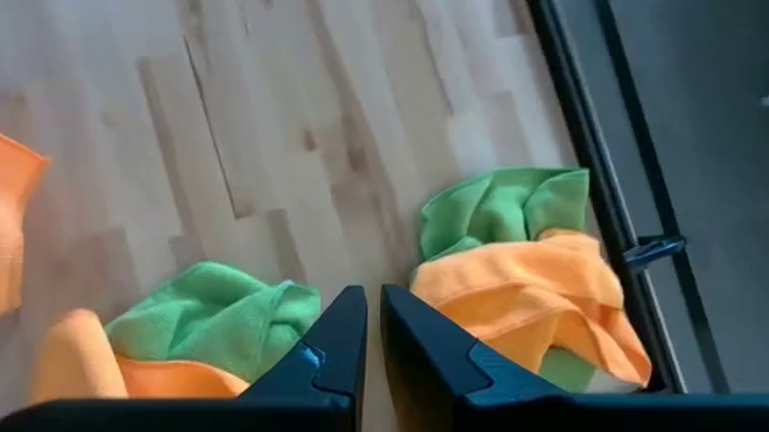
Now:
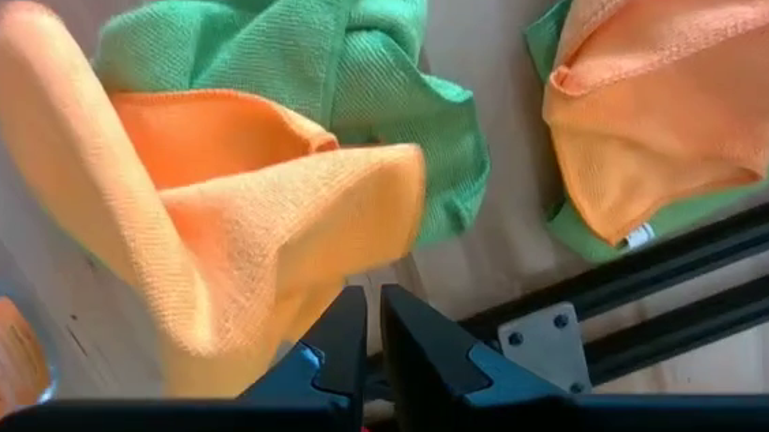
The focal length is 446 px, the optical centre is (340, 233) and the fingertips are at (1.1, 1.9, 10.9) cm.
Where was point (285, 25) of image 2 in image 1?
[232, 321]
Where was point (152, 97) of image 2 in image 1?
[142, 362]
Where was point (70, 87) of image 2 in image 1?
[93, 348]
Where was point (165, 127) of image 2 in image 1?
[147, 383]
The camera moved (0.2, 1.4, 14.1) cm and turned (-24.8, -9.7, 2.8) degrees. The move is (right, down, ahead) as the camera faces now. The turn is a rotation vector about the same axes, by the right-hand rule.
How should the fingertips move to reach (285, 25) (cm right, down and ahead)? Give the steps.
In image 1: (232, 321)
Lens distortion: small
With the camera's turn undone = (232, 321) rotated by (24.8, 9.7, -2.8) degrees = (310, 128)
Shift in y = 128 - 25 = 103 px
Pixels from centre = 128 - 233 = -105 px
Depth = (focal length * move down - pixels from centre * move ahead) / shift = (446 * 1.4 - (-105) * 14.1) / 103 = (624.4 - (-1480.5)) / 103 = 2104.9 / 103 = 20.4 cm
Right of the camera = (x - centre x) * depth / focal length = (285 - 340) * 20.4 / 446 = -2.5 cm
Down from the camera = (y - centre y) * depth / focal length = (25 - 233) * 20.4 / 446 = -9.5 cm
From the fingertips = (right, down, depth) - fingertips = (-2.5, -9.5, 20.4) - (1.1, 1.9, 10.9) = (-3.6, -11.4, 9.5) cm
Between the fingers? no
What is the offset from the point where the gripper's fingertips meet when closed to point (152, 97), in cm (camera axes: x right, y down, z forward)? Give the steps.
In image 1: (142, 362)
Lens distortion: small
With the camera's turn undone = (142, 362) rotated by (24.8, 9.7, -2.8) degrees = (234, 170)
Shift in x = 234 - 152 = 82 px
Pixels from centre = 234 - 340 = -106 px
Depth = (focal length * move right - pixels from centre * move ahead) / shift = (446 * 0.2 - (-106) * 14.1) / 82 = (89.2 - (-1494.6)) / 82 = 1583.8 / 82 = 19.3 cm
Right of the camera = (x - centre x) * depth / focal length = (152 - 340) * 19.3 / 446 = -8.1 cm
Down from the camera = (y - centre y) * depth / focal length = (97 - 233) * 19.3 / 446 = -5.9 cm
From the fingertips = (right, down, depth) - fingertips = (-8.1, -5.9, 19.3) - (1.1, 1.9, 10.9) = (-9.2, -7.8, 8.4) cm
Between the fingers? no
